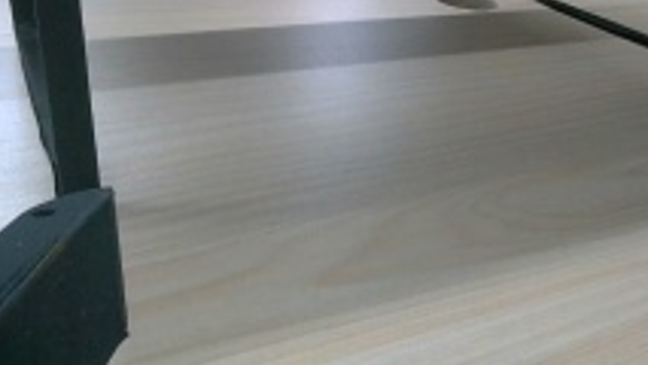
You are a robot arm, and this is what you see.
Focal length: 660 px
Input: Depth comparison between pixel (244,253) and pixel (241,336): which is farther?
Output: Pixel (244,253).
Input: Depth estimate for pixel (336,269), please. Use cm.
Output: 20.9cm.
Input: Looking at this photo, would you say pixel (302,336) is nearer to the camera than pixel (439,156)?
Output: Yes.
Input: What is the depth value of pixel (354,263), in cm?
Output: 21.2cm.
